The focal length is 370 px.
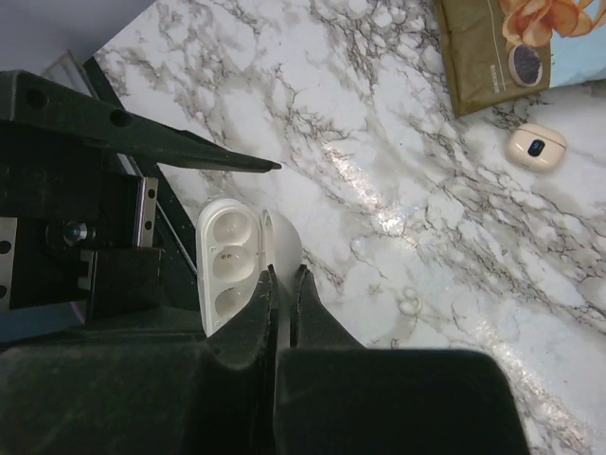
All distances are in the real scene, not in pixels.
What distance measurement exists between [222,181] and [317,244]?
0.157 m

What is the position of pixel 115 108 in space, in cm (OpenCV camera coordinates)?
(-8.9, -5.7, 17.3)

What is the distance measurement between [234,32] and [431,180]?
1.165 ft

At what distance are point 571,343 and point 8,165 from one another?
0.458 m

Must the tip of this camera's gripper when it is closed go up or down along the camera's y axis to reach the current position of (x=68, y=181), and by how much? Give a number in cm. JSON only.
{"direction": "up", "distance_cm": 4.3}

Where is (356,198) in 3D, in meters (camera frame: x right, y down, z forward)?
(0.060, -0.037, 0.441)

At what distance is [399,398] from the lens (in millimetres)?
31

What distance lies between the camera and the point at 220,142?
1.656 ft

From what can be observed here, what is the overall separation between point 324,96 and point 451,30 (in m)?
0.163

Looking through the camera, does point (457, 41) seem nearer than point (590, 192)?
No

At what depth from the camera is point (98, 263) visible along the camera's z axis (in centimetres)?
19.5

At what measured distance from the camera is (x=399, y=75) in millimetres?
458

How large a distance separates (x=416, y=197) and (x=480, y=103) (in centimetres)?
11.9

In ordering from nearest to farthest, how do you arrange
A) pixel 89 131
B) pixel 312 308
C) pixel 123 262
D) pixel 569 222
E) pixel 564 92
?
pixel 312 308 < pixel 89 131 < pixel 123 262 < pixel 569 222 < pixel 564 92

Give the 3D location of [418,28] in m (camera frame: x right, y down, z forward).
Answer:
(0.143, -0.252, 0.464)

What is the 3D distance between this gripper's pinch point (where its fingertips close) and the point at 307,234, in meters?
0.300

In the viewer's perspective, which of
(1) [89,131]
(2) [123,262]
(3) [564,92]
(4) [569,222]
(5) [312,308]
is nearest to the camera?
(5) [312,308]

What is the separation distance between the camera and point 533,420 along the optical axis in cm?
35.4

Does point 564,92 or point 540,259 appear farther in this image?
point 564,92

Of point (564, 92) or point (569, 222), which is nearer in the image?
point (569, 222)

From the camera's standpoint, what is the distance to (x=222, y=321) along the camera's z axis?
15.2 centimetres

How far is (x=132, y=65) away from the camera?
574 millimetres

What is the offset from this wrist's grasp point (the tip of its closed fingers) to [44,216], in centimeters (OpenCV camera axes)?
(-11.6, -2.6, 2.3)

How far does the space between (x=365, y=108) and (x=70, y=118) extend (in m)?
0.363

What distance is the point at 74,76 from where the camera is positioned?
23.64 inches

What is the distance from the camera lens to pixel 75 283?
0.197m

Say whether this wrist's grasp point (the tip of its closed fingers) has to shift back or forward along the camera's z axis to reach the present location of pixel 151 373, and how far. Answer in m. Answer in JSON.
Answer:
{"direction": "back", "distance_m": 0.116}
